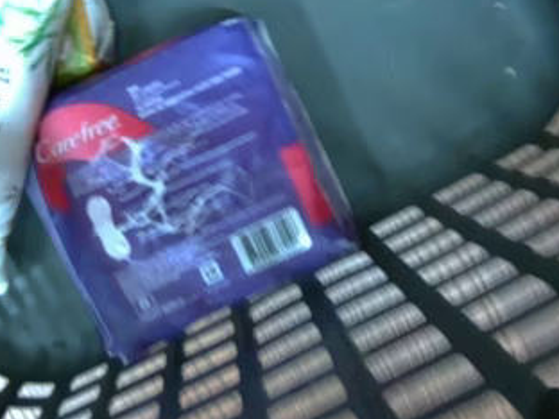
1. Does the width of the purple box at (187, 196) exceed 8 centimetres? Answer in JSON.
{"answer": true}
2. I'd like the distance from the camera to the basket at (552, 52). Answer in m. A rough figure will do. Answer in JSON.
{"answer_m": 0.30}
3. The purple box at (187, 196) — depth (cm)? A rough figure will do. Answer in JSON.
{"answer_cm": 26}
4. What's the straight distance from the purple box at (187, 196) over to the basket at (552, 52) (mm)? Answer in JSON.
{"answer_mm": 206}
